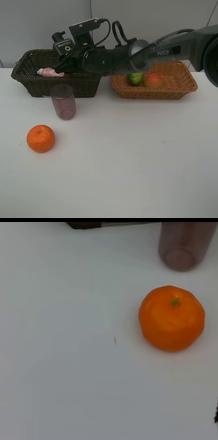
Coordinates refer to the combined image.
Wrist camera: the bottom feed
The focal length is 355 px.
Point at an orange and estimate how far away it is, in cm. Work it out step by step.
Pixel: (172, 318)
Edges: (147, 294), (193, 341)
Apparent span = √((193 − 147)² + (341 − 294)²) = 66 px
Physical span ≈ 7.4 cm
Depth = focal length × physical span ÷ apparent span = 355 × 7.4 ÷ 66 = 39.8 cm
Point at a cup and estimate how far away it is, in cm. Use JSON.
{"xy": [189, 226], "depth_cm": 42.9}
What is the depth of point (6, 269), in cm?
50.5
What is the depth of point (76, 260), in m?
0.51
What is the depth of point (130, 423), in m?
0.38
